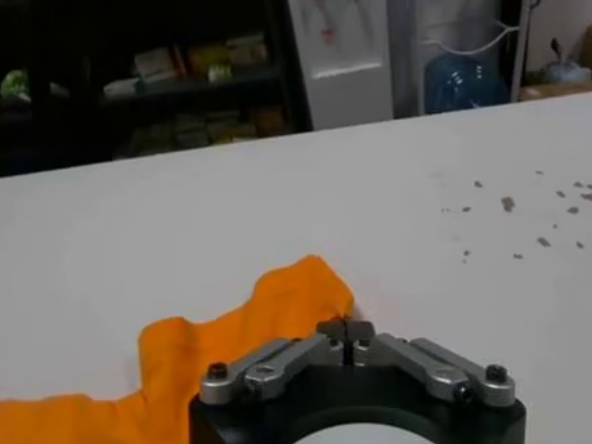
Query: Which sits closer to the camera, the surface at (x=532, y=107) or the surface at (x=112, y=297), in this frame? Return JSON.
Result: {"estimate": "surface at (x=112, y=297)"}
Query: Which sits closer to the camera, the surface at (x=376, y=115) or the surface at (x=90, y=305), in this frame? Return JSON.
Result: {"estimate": "surface at (x=90, y=305)"}
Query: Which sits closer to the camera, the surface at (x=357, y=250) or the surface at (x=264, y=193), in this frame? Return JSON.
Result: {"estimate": "surface at (x=357, y=250)"}
